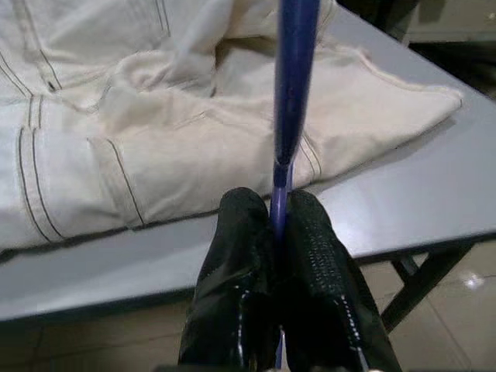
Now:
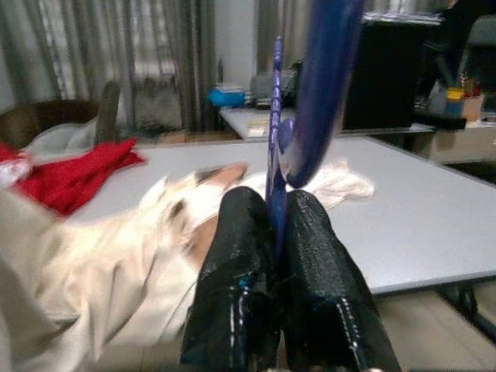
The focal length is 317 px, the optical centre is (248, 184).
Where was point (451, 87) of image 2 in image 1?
out of view
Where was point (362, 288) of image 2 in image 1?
on the gripper
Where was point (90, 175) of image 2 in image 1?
out of view
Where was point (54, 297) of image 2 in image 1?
out of view
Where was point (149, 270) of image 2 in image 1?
out of view
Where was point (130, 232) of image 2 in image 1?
out of view
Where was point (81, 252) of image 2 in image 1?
out of view
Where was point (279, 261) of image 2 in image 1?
on the gripper
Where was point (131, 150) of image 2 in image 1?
out of view
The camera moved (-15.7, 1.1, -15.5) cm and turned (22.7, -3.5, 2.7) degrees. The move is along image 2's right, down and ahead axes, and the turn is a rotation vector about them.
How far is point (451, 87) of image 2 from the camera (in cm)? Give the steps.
Match in image 1: out of view, so can't triangulate
Estimated depth ≈ 114.7 cm
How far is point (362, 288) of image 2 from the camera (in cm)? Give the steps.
Match in image 1: it moves with the camera, so can't triangulate
Estimated depth ≈ 6.2 cm
